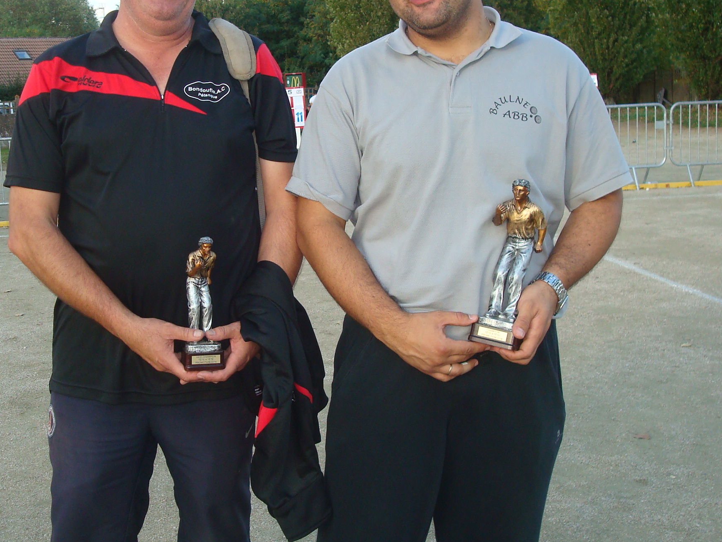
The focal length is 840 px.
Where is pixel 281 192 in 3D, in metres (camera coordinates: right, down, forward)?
(-0.23, -0.22, 2.34)

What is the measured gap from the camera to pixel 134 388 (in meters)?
2.22

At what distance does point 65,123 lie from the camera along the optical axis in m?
2.13

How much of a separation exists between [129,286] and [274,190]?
483 mm

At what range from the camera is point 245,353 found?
2171mm

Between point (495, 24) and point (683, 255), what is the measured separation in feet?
21.3

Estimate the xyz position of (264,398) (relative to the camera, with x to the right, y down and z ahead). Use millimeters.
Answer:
(-249, 325, 2142)

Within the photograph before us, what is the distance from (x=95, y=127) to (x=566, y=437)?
2971mm

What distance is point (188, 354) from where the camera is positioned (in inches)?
82.1

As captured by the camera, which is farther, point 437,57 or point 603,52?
point 603,52

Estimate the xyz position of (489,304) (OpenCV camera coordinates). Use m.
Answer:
(0.30, 0.08, 1.98)

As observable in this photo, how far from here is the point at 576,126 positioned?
2116 millimetres

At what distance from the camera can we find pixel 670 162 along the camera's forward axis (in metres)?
14.8

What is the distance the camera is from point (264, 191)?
7.78ft

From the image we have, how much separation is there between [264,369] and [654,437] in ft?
8.91

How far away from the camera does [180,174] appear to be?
85.5 inches

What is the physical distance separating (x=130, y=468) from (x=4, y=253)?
7913mm

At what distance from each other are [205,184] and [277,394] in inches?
22.9

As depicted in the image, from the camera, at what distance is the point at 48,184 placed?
2139 mm
